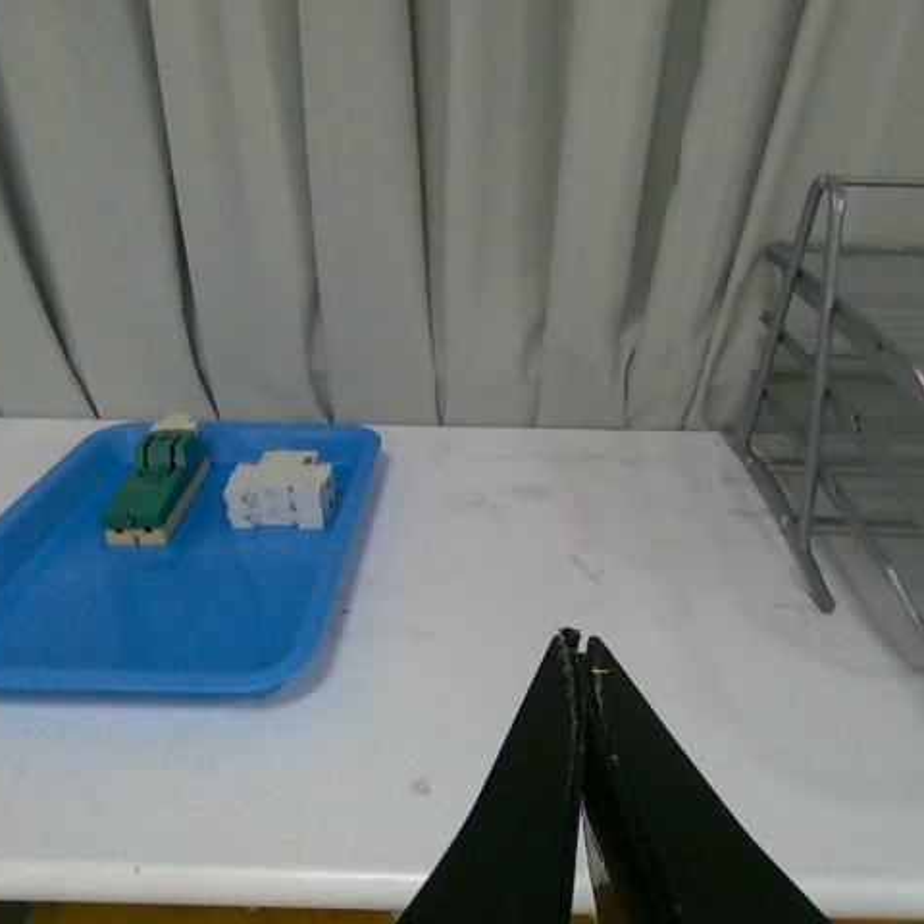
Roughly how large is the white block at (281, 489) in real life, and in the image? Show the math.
Actual size ≈ 8.1 cm
Opposite edges: (226, 489), (335, 489)
Apparent size = 335 − 226 = 109 px
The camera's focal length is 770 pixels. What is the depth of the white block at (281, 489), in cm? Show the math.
Depth = focal length × actual size / apparent size = 770 × 8.1 / 109 = 57.2 cm
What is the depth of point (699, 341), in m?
0.697
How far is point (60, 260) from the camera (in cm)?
64.9
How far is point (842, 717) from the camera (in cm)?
44.6
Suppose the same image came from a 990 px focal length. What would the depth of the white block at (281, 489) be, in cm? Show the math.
Depth = focal length × actual size / apparent size = 990 × 8.1 / 109 = 73.6 cm
